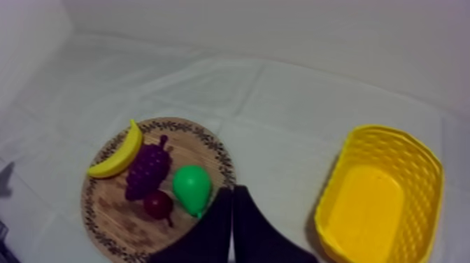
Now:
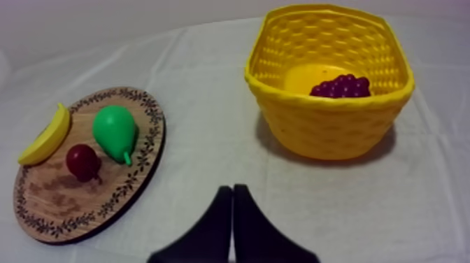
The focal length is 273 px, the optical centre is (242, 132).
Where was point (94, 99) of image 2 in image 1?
[167, 126]
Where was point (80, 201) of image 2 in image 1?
[151, 237]
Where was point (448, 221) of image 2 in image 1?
out of view
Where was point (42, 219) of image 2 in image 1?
[114, 241]
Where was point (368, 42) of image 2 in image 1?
[422, 173]
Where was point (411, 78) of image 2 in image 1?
[427, 255]
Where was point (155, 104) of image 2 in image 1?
[230, 164]
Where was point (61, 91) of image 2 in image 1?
[130, 91]
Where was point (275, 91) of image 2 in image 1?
[333, 243]
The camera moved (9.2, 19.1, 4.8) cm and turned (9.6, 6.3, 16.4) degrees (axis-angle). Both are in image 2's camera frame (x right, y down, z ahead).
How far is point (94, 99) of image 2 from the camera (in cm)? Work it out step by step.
Same point in image 1: (167, 126)
Lens distortion: too large to triangulate
Estimated depth ≈ 46.5 cm
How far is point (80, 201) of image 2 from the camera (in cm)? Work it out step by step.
Same point in image 1: (151, 237)
Lens distortion: too large to triangulate
Estimated depth ≈ 31.5 cm
